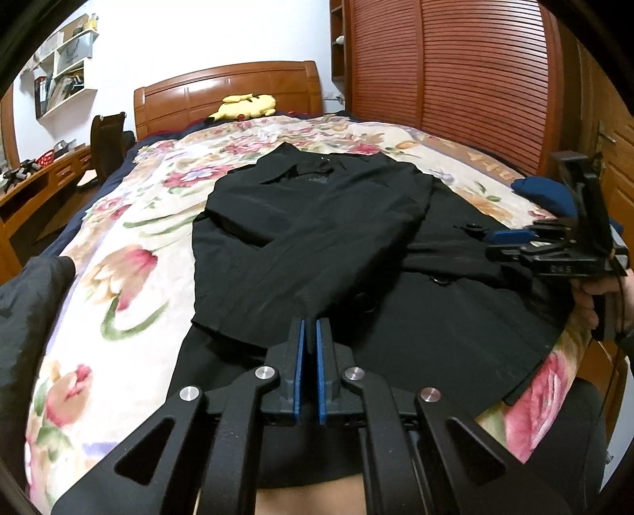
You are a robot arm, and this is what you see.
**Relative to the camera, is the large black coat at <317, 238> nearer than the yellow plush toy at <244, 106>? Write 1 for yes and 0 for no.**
1

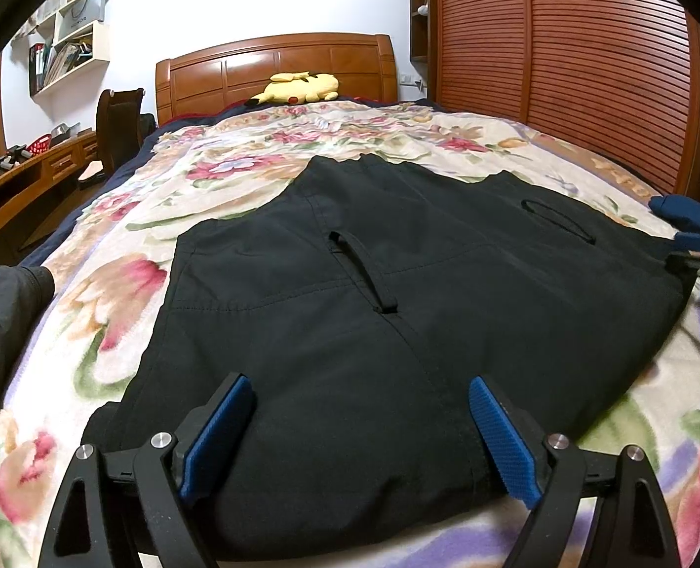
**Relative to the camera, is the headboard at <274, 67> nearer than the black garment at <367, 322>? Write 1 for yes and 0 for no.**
0

